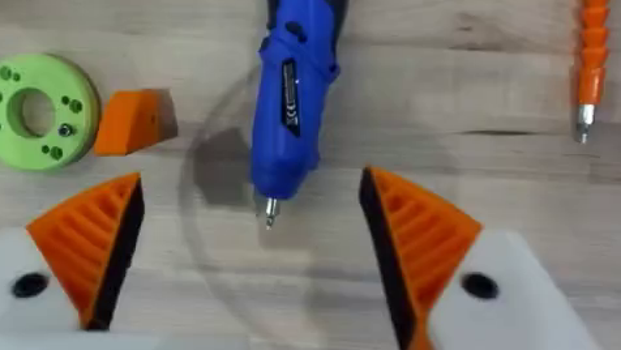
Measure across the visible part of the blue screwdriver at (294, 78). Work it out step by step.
Actual size ≈ 4.6 cm
Endpoints: (262, 75), (330, 82)
Size in pixels = √((330 − 262)² + (82 − 75)²) = 68 px
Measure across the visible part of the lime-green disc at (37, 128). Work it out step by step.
Actual size ≈ 8.6 cm
Endpoints: (37, 54), (37, 170)
Size in pixels = 170 − 54 = 116 px
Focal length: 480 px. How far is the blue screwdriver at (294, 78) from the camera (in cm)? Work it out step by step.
Depth = focal length × actual size ÷ size in pixels = 480 × 4.6 ÷ 68 = 32.5 cm
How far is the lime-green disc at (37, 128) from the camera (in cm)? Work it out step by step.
Depth = focal length × actual size ÷ size in pixels = 480 × 8.6 ÷ 116 = 35.6 cm
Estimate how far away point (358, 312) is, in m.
0.377
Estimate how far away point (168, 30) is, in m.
0.359
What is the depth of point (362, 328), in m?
0.379
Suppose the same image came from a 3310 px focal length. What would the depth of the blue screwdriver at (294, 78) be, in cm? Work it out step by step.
Depth = focal length × actual size ÷ size in pixels = 3310 × 4.6 ÷ 68 = 223.9 cm
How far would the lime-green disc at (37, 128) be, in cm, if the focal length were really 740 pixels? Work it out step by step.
Depth = focal length × actual size ÷ size in pixels = 740 × 8.6 ÷ 116 = 54.9 cm
